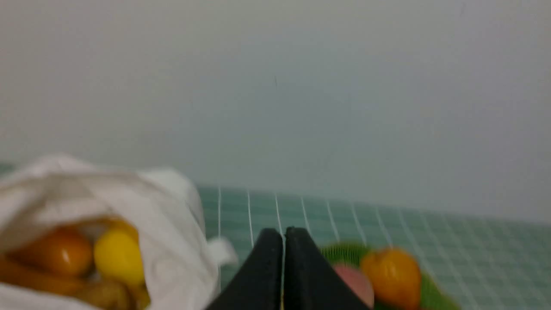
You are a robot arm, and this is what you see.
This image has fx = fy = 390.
Could you estimate how far the surface at (462, 202) is from the camera? In centimeters, please. Leave out the unit.
72.5
What's the distance from my viewpoint to the surface at (89, 46)? In centimeters, please. Leave out the unit.
48.6
Please report the distance between the lens and the surface at (516, 261). In centimeters, please. Leave out the unit.
74.0
does the surface at (458, 264) sit closer to the lens than the surface at (496, 60) does
no
is the surface at (507, 147) closer than 40 centimeters to the camera
no
